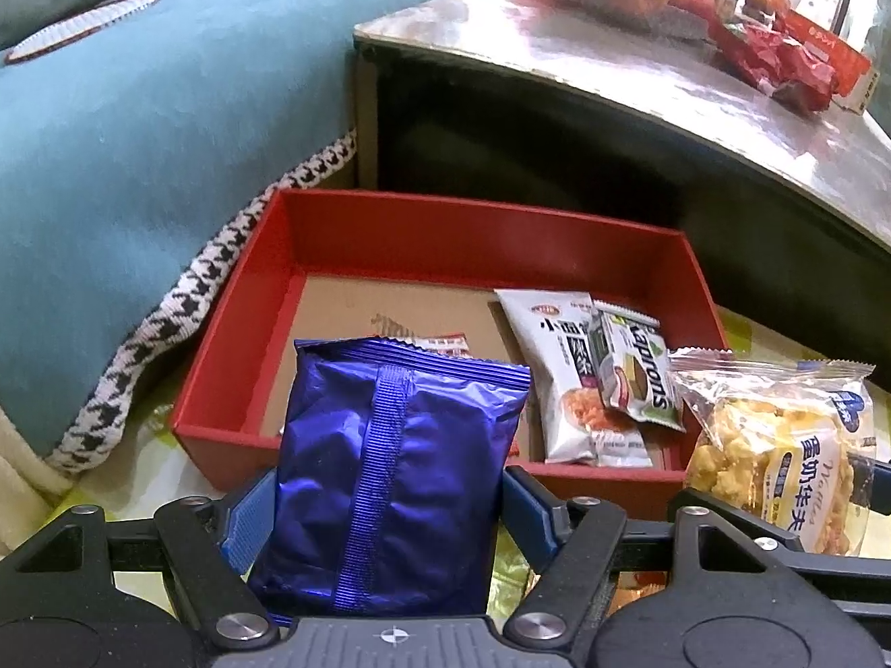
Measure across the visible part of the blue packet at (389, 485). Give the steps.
Physical size ≈ 6.6 cm
Opposite edges: (277, 464), (498, 507)
Size in pixels = √((498 − 277)² + (507 − 464)²) = 225 px
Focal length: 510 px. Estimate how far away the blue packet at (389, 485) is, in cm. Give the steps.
Distance from the camera = focal length × physical size / size in pixels = 510 × 6.6 / 225 = 15.0 cm
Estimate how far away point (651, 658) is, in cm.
4.9
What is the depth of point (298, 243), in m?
0.35
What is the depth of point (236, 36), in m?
0.29
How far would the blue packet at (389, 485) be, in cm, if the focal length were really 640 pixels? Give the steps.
Distance from the camera = focal length × physical size / size in pixels = 640 × 6.6 / 225 = 18.8 cm
